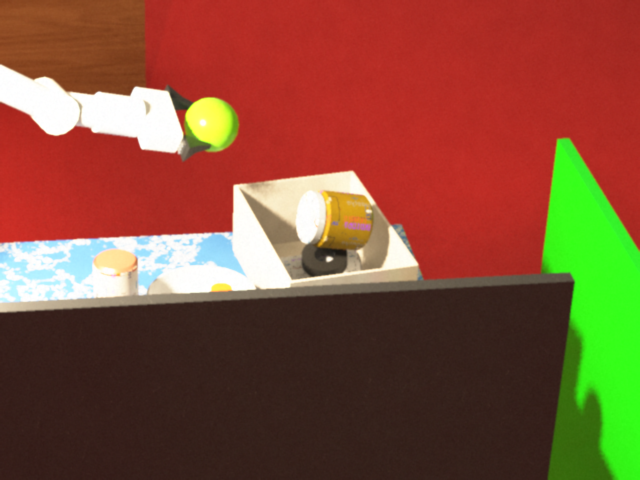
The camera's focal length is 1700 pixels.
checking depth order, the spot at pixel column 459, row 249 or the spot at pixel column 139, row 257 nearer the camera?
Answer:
The spot at pixel column 139, row 257
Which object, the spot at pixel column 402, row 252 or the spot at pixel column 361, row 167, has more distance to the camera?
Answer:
The spot at pixel column 361, row 167
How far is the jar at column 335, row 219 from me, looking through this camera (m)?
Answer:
2.56 m
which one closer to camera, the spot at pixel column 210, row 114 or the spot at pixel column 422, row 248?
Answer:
The spot at pixel column 210, row 114
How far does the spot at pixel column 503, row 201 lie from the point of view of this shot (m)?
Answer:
4.70 m
